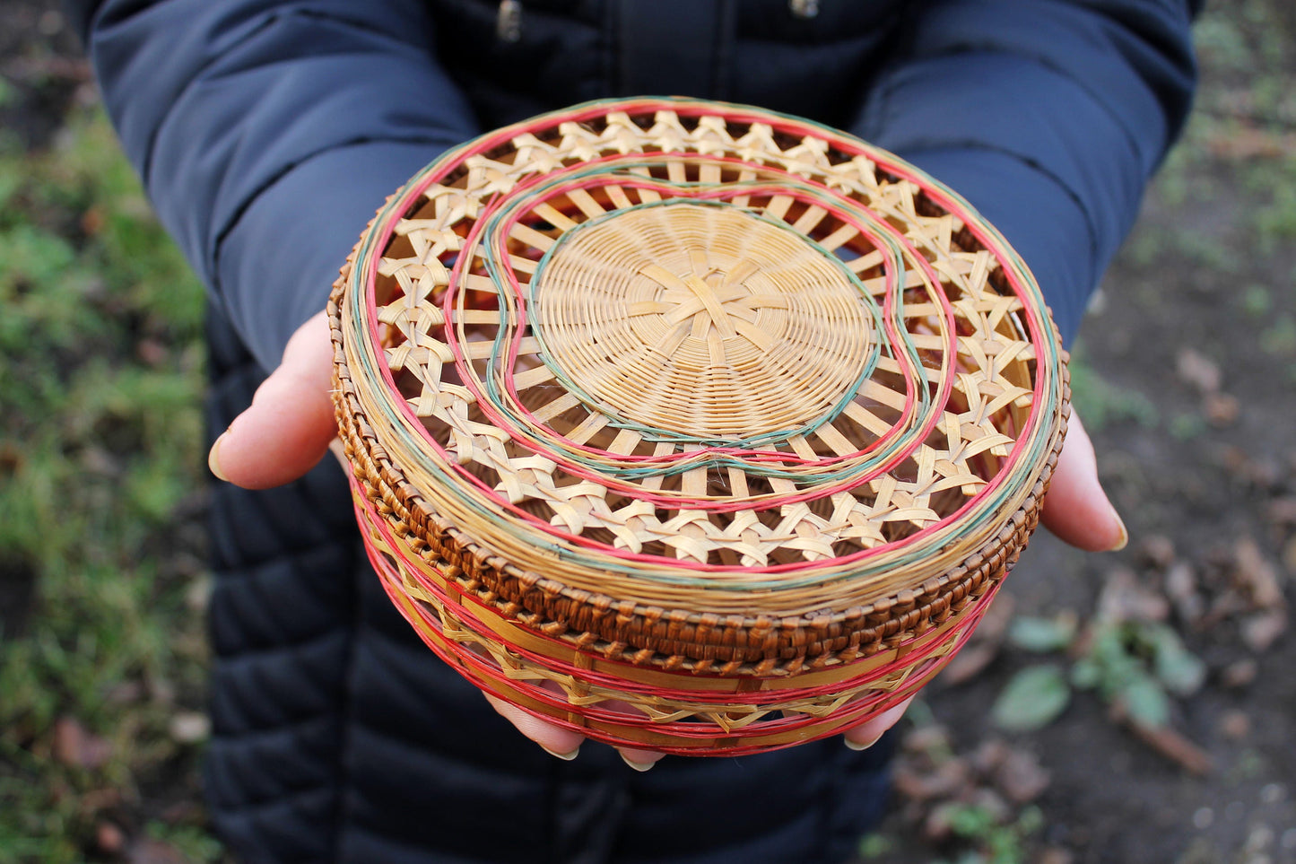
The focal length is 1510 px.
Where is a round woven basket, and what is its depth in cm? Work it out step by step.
Position in the image: (692, 421)
Endpoints: (334, 353), (1045, 483)
Size in pixels = sqrt((1045 - 334)**2 + (483 - 353)**2) = 723 px
Real size ~ 24.1 cm
Distance = focal length * real size / size in pixels = 1510 * 24.1 / 723 = 50.3 cm
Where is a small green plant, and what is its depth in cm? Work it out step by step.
Position in the image: (1098, 669)
Endpoints: (1010, 680), (1204, 665)
Size in pixels = sqrt((1204 - 1010)**2 + (680 - 665)**2) = 195 px
Real size ~ 12.2 cm
Distance = focal length * real size / size in pixels = 1510 * 12.2 / 195 = 94.5 cm
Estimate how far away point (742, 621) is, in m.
0.460
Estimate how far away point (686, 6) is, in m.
0.617
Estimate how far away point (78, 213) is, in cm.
114.1
